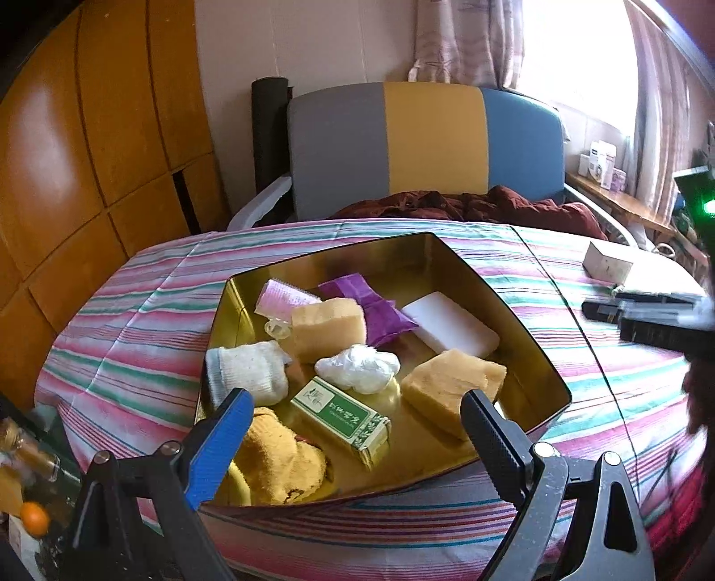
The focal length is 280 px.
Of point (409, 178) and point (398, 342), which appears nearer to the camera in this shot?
point (398, 342)

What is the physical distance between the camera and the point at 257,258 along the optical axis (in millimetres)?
453

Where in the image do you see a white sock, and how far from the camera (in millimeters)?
(250, 378), 204 millimeters

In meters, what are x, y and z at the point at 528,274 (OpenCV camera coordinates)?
(0.259, -0.058, 0.350)

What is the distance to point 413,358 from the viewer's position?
264 mm

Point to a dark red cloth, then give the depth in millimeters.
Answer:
(469, 205), 796 millimeters

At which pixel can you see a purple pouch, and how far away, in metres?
[370, 304], 0.290 metres

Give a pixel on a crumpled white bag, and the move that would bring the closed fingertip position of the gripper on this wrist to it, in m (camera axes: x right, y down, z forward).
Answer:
(358, 373), offset (0.002, 0.014, 0.085)

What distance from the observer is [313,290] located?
0.36 metres

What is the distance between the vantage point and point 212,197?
44.86 inches

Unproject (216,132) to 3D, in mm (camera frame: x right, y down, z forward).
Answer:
(-712, -930, 1051)

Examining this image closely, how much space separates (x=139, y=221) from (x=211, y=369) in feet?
3.01

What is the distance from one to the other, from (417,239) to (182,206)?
3.610ft

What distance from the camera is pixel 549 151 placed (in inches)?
29.46

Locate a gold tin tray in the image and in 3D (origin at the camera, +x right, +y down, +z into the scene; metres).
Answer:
(514, 353), at (0.147, 0.037, 0.223)

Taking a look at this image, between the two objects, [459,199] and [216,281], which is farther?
[459,199]

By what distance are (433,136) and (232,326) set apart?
3.051 feet

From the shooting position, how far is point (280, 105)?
872 millimetres

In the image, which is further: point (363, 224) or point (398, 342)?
point (363, 224)

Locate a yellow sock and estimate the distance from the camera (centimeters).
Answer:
[276, 461], 14.3 centimeters

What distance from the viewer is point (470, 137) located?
0.79m

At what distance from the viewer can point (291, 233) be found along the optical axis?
51.1cm

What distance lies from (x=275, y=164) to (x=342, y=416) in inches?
44.11
